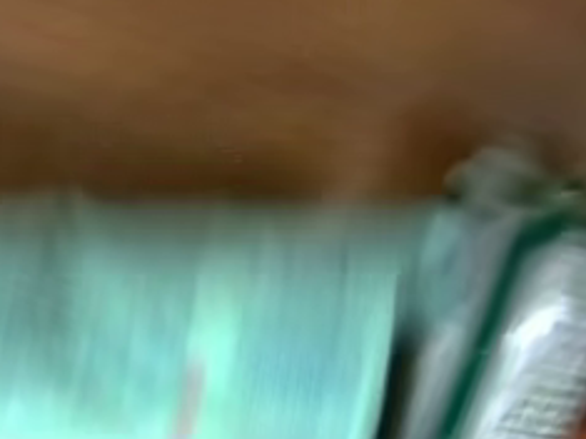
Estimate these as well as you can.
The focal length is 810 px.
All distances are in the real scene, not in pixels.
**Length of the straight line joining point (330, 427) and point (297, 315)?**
about 2.3 cm

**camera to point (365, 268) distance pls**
about 16.3 cm

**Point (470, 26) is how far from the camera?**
about 16.1 cm

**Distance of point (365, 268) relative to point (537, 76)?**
about 5.2 cm

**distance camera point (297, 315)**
about 15.6 cm

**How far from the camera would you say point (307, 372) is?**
about 15.6 cm

